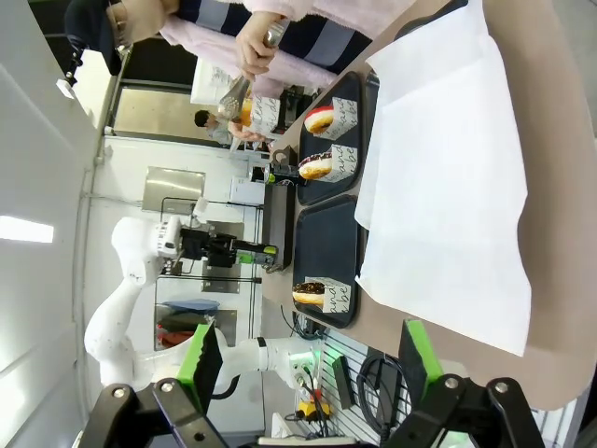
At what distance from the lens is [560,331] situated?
0.836ft

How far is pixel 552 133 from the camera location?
27.3cm

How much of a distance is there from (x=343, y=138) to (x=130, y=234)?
0.531 meters

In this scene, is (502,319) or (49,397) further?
(49,397)

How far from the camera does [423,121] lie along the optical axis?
0.427 metres

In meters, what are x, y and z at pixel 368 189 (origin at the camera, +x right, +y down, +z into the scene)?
(0.120, -0.071, 0.531)

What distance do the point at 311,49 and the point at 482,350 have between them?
75.0cm

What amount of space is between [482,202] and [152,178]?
3.487m

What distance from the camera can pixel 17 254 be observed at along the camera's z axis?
202.4cm

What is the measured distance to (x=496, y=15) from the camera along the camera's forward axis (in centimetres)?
32.2

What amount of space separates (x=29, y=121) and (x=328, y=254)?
262.7cm

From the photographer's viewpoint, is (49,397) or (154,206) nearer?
(49,397)

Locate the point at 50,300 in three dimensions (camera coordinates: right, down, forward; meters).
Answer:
(-2.243, 0.604, 2.549)

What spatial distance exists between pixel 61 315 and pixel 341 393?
3.103 meters

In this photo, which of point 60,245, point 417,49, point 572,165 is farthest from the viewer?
point 60,245

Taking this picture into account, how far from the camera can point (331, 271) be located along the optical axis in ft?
2.318

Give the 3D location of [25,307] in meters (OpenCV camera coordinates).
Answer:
(-2.193, 0.596, 2.127)

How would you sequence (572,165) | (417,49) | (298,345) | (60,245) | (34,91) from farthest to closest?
(60,245) > (34,91) > (298,345) > (417,49) > (572,165)

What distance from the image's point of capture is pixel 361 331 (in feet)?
1.910

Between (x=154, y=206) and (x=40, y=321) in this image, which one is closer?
(x=40, y=321)

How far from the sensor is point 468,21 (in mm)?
334

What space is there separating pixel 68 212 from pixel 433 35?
342.4cm

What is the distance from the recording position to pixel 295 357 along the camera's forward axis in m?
0.891
